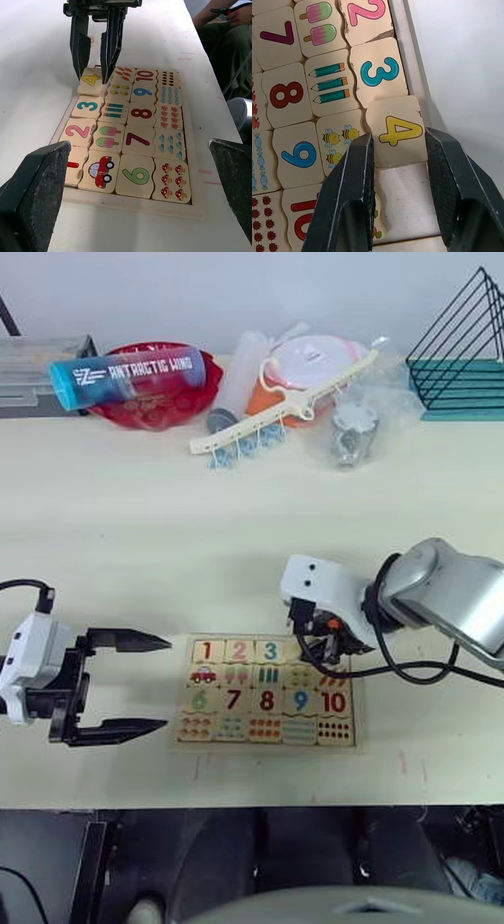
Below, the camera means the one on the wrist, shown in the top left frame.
Range to the seated person located at (247, 36)? Report lengths in centimeters. Just the number.
73
Range to the point at (148, 70)? Report lengths in centimeters. Just the number.
28
Range to the point at (243, 44)? Report lengths in centimeters. Just the number.
72
Range to the point at (82, 81)? Report lengths in centimeters. Just the number.
23
